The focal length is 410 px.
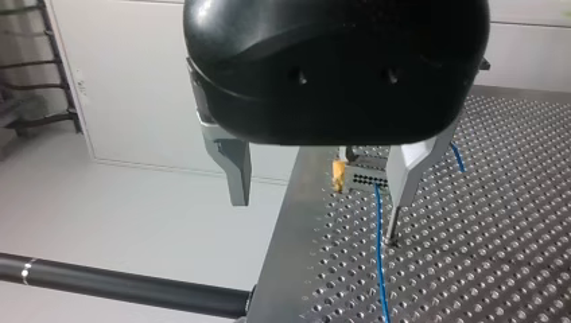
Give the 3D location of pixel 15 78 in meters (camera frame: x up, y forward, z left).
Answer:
(0.419, 1.867, 1.245)

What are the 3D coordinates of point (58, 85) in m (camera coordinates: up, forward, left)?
(0.387, 1.870, 1.047)

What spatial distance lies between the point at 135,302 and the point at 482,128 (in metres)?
0.601

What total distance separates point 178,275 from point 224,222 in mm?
278

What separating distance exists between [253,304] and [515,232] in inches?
12.60

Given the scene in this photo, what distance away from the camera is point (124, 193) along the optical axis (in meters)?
1.670

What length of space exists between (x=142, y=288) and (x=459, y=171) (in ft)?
1.467

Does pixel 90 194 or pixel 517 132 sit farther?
pixel 90 194

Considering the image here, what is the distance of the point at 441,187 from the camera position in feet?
1.828

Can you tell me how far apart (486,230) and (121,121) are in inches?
60.16

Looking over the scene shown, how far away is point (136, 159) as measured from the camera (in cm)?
178.5

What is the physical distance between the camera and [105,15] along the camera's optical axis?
1.425 metres

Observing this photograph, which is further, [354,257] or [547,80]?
[547,80]

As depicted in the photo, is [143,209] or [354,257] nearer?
[354,257]

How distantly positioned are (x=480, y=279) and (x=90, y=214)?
148.2cm

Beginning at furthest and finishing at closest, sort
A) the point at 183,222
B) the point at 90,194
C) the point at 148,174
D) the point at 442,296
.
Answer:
1. the point at 148,174
2. the point at 90,194
3. the point at 183,222
4. the point at 442,296

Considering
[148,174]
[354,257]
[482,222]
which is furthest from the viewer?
[148,174]

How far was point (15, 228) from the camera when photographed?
149.4 centimetres

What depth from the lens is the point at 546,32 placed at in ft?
3.938

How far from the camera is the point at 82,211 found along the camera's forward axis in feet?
5.148

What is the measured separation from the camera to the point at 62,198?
5.348 feet

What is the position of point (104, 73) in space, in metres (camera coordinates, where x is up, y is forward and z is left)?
(0.370, 1.562, 0.701)

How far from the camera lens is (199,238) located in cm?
147.1
